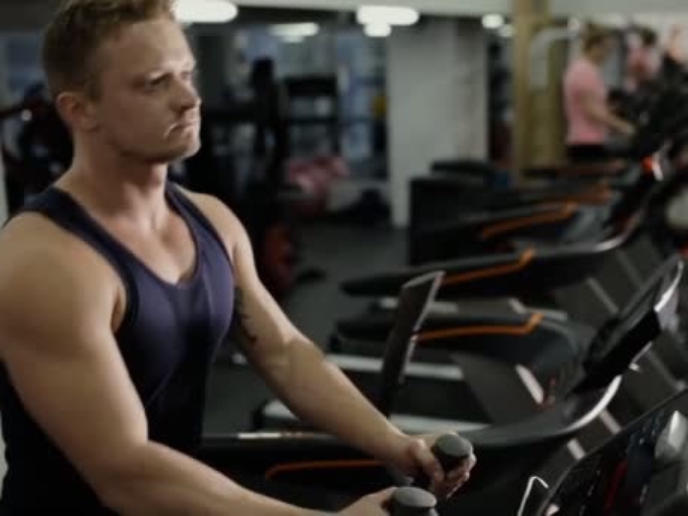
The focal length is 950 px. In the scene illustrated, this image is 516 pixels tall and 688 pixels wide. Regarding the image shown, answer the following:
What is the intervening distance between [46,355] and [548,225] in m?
2.97

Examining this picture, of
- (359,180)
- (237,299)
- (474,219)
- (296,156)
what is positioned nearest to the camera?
(237,299)

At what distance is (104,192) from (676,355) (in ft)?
8.74

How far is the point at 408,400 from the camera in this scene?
10.3 ft

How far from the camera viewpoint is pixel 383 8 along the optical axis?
3329mm

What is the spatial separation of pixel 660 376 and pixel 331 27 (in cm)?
401

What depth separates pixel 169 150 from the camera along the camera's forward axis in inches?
54.4

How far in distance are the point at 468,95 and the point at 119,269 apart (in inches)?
233

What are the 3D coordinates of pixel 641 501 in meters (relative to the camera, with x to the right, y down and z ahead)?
(0.29, 0.23, 0.92)

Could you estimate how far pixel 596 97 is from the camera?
557cm

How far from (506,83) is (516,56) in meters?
3.28

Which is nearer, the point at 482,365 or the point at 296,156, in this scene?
the point at 482,365

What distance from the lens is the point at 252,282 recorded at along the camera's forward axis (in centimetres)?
170

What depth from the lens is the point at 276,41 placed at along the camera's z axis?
35.2 feet

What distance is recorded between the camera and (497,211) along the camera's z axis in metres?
4.34

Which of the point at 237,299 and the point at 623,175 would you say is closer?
the point at 237,299

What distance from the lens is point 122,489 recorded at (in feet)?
4.12

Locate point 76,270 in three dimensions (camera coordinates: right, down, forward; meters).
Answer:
(-0.36, 0.02, 1.29)

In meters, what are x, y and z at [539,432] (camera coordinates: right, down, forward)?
(0.37, 0.33, 1.80)

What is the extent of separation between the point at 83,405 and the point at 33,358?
0.09m

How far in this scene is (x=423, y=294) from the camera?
6.17ft

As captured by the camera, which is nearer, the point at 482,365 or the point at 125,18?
the point at 125,18

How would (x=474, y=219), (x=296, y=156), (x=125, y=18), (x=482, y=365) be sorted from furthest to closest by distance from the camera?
1. (x=296, y=156)
2. (x=474, y=219)
3. (x=482, y=365)
4. (x=125, y=18)
